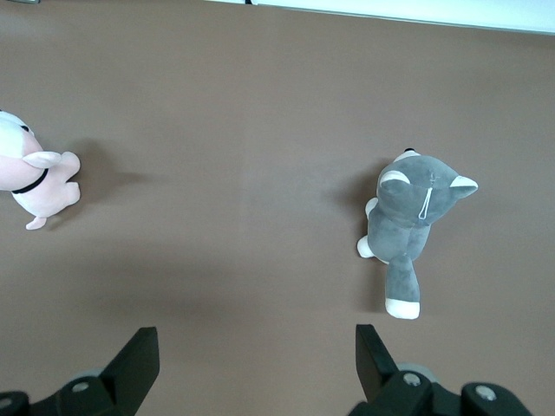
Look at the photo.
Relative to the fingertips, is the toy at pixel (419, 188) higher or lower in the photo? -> higher
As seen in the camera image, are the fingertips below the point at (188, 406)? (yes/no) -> no
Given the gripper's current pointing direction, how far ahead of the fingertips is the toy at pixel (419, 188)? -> roughly 0.324 metres
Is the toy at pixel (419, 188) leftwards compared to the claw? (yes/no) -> no
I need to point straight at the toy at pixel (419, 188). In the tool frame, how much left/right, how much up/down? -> 0.215 metres right, then 0.053 metres up
